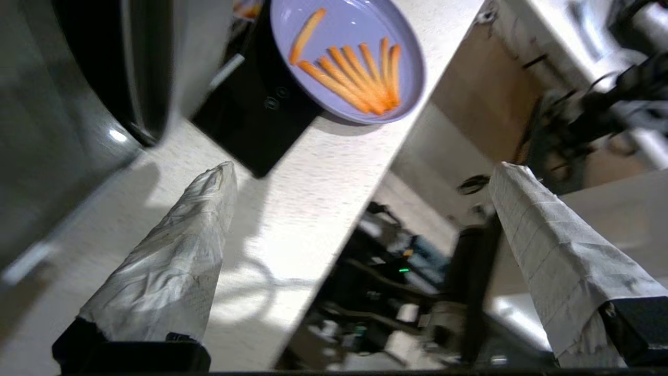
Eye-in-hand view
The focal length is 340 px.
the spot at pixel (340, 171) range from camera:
37 centimeters
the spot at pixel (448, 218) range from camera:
143 centimeters
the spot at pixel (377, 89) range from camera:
39 centimeters
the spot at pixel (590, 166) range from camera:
65 centimeters
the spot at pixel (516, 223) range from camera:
11 centimeters
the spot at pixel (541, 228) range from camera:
9 centimeters
